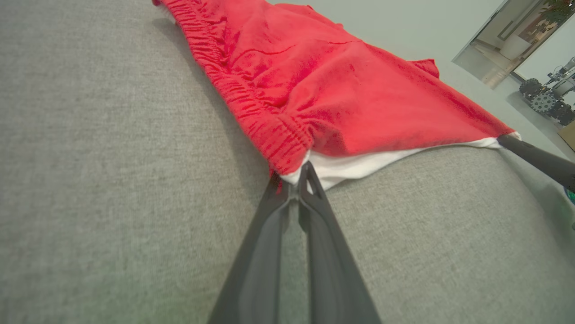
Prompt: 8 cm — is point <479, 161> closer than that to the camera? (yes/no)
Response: no

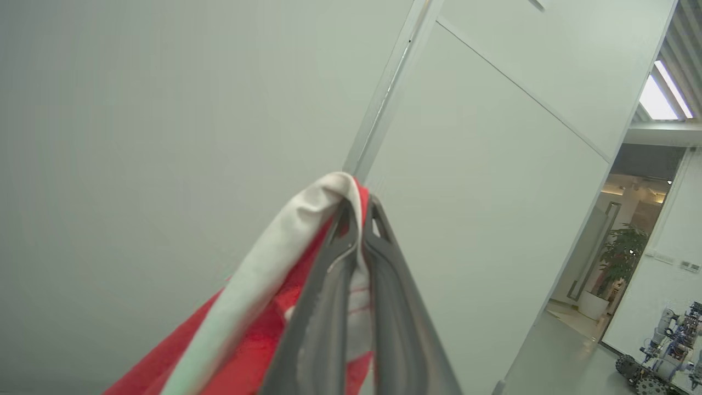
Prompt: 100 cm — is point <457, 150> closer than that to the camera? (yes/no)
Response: yes

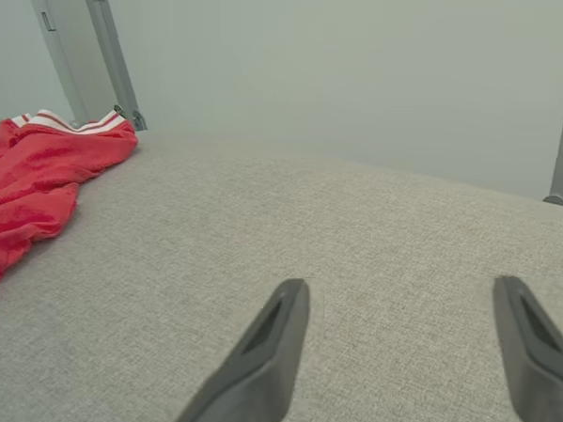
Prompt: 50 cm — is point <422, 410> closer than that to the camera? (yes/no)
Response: yes

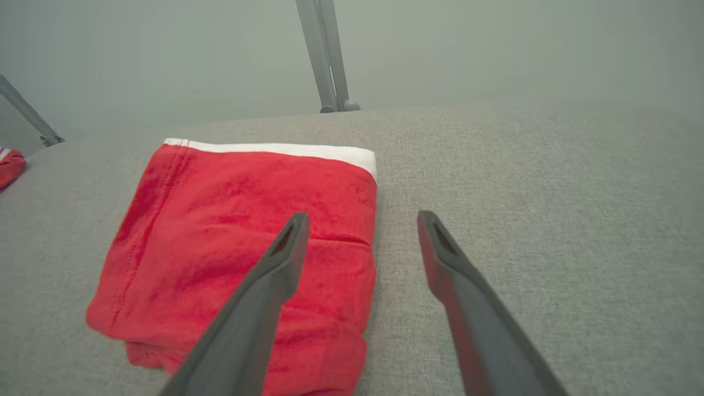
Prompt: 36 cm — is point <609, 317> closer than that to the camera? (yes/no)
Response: yes

